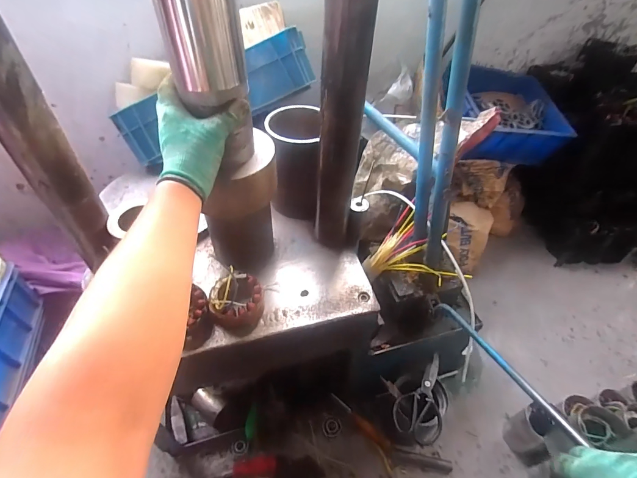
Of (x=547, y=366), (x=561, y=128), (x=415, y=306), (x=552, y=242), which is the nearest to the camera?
(x=415, y=306)

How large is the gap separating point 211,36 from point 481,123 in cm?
59.4

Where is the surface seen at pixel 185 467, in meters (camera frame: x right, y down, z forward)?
(-0.304, 0.523, 0.811)

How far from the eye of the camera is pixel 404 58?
1.052 meters

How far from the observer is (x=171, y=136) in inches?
16.72

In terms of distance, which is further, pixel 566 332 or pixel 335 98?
pixel 566 332

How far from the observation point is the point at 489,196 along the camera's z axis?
1.149 m

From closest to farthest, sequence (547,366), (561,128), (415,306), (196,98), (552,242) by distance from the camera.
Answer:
(196,98)
(415,306)
(547,366)
(561,128)
(552,242)

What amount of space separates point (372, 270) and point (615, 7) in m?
1.364

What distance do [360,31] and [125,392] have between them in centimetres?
44.9

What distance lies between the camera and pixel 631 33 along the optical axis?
1.281 metres

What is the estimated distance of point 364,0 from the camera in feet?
1.358

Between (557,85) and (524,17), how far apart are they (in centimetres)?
25.3

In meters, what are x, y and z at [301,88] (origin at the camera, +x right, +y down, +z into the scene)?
(-0.036, -0.324, 0.761)

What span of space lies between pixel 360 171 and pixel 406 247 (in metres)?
0.239

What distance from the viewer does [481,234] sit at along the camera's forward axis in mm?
1150

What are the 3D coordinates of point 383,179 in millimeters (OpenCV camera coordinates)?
(151, -138, 824)

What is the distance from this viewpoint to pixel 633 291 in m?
1.208

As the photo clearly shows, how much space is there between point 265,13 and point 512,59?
0.952 metres

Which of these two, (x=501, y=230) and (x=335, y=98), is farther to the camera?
(x=501, y=230)

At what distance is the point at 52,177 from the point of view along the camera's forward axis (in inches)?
17.78

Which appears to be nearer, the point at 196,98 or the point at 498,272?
the point at 196,98

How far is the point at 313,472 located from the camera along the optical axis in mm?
791
